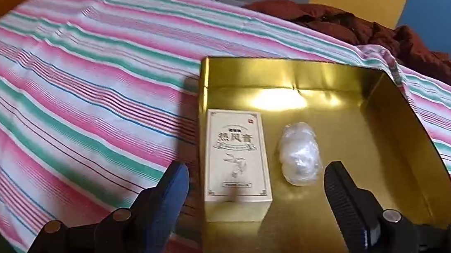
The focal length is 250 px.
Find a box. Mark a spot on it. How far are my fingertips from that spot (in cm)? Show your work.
Where the fingertips would meet: pixel (255, 161), depth ≈ 13.1 cm
Box: pixel (237, 181), depth ≈ 18.5 cm
Forward = object depth − fingertip depth = 18.5 − 13.1 = 5.4 cm
Right of the fingertips ≈ -1.4 cm
Down from the fingertips ≈ 3.1 cm
Total distance = √(forward² + right² + down²) = √(5.4² + (-1.4)² + 3.1²) = 6.4 cm
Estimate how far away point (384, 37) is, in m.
0.794
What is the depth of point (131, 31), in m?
0.401
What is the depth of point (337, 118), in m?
0.332
